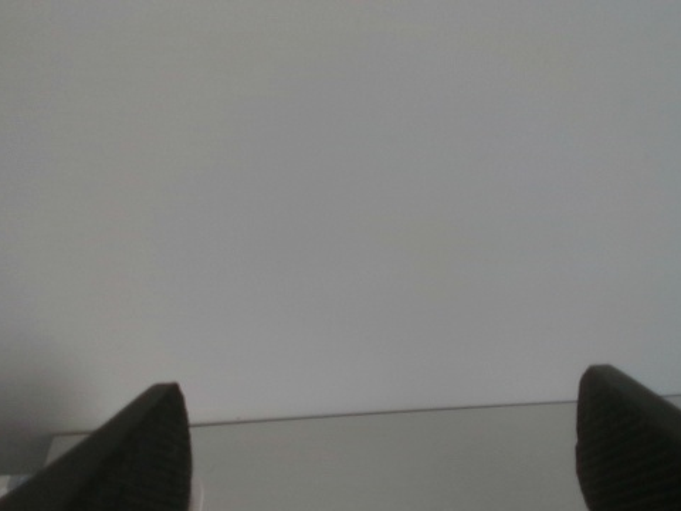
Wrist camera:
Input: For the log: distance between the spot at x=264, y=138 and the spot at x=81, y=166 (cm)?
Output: Close to 13.9 centimeters.
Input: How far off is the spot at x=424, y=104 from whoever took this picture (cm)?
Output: The spot at x=424, y=104 sits about 49.0 centimeters away.
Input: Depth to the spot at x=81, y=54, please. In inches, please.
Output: 18.0 inches.
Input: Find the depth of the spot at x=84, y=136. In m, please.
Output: Approximately 0.487 meters.
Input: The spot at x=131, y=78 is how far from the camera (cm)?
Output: Looks like 46.8 centimeters.
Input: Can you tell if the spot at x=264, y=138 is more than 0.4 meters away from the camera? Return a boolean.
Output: True
